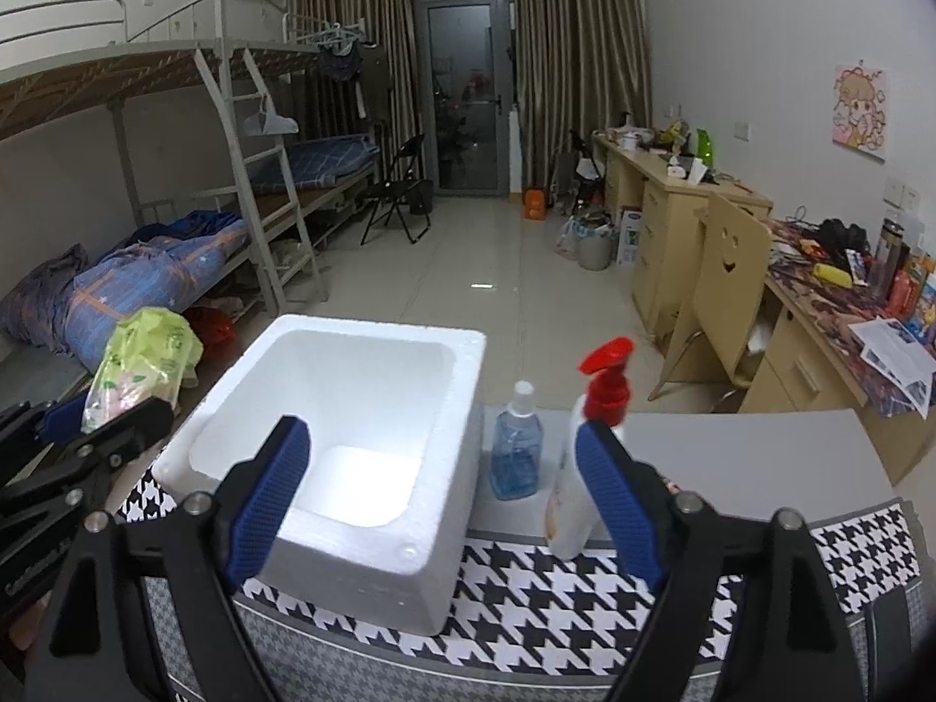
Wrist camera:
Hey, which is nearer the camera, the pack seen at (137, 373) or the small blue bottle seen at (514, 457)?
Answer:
Looks like the pack.
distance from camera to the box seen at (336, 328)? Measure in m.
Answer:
The depth is 0.298 m.
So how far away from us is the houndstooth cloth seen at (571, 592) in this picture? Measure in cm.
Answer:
Approximately 24.9 cm.
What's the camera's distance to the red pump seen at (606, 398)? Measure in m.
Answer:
The camera is 0.212 m from the red pump seen at (606, 398).
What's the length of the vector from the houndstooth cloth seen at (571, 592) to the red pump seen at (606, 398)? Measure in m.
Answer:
Around 0.178 m.
